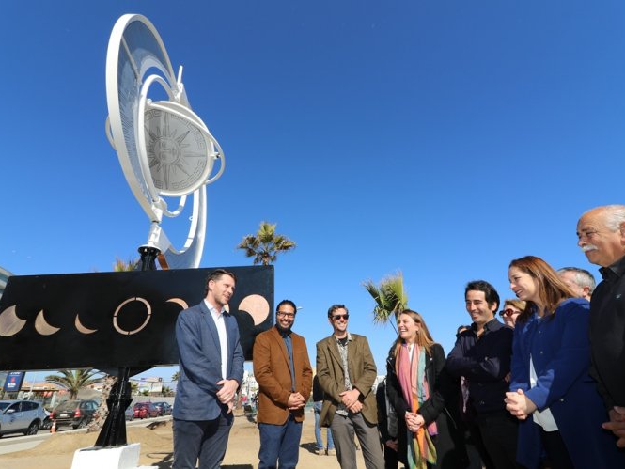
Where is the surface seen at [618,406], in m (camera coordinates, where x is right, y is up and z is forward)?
(1.49, -0.84, 1.69)

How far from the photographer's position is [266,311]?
4653 mm

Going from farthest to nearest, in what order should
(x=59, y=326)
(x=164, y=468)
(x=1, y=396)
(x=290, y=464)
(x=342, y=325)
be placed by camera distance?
(x=1, y=396) > (x=164, y=468) > (x=59, y=326) > (x=342, y=325) > (x=290, y=464)

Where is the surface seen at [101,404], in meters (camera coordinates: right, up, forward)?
(-6.82, -5.51, 11.13)

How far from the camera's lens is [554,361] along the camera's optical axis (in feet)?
6.87

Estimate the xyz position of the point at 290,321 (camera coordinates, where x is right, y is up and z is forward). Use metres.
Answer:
(-0.23, -0.93, 3.66)

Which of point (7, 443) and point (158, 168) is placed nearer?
point (158, 168)

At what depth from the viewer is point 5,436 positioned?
1540 cm

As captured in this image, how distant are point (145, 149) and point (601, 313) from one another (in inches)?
254

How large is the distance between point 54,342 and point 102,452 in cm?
180

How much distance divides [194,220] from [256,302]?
6.45 m

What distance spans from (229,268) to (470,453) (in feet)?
11.4

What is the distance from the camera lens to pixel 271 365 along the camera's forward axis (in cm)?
345

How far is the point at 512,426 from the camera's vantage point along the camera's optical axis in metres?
2.52

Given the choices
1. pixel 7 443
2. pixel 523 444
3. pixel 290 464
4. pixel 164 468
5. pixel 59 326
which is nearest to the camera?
pixel 523 444

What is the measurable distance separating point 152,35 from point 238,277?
6547 mm

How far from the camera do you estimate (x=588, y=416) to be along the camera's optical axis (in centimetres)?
192

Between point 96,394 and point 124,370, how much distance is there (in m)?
49.4

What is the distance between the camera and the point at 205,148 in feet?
28.0

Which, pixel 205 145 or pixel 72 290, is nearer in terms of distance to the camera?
pixel 72 290

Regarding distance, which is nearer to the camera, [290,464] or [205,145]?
[290,464]

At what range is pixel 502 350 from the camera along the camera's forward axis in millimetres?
2823

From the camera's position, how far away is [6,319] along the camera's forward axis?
468 centimetres
